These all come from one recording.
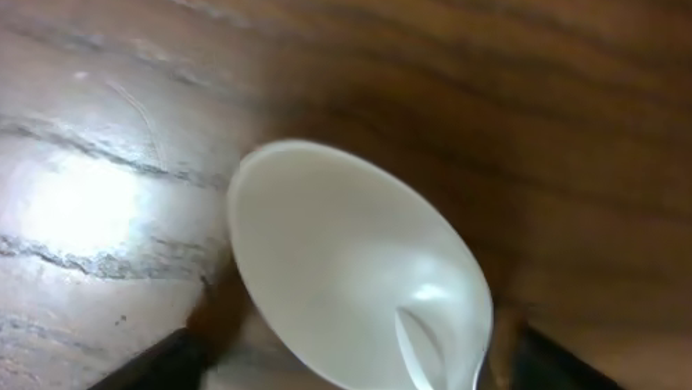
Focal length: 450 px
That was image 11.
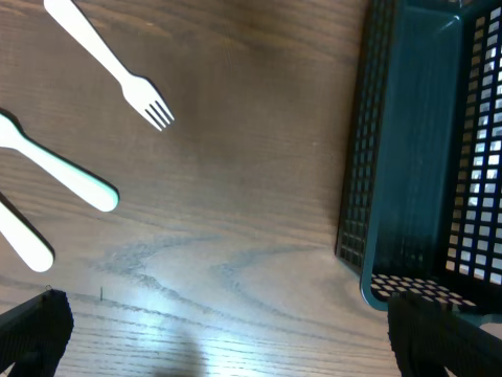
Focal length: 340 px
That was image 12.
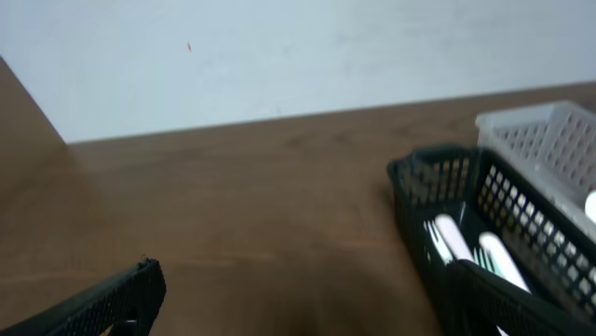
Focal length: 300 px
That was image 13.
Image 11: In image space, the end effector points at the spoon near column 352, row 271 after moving up.
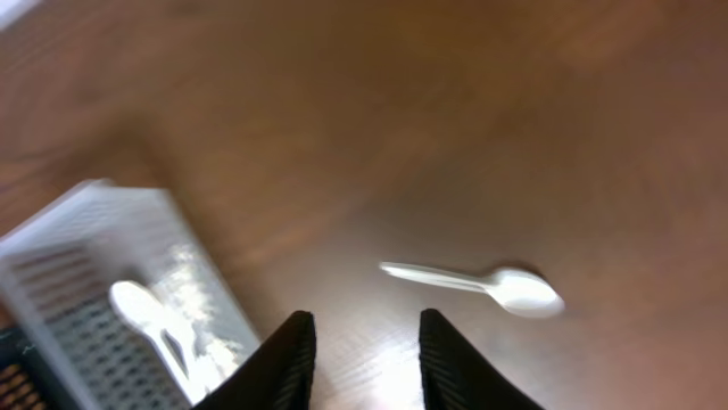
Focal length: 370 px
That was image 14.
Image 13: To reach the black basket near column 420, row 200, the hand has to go right.
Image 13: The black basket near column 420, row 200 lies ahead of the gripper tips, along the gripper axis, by 10.3in.
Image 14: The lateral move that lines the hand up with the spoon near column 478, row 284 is 4.6in right.
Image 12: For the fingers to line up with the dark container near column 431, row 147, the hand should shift 8.1in right.
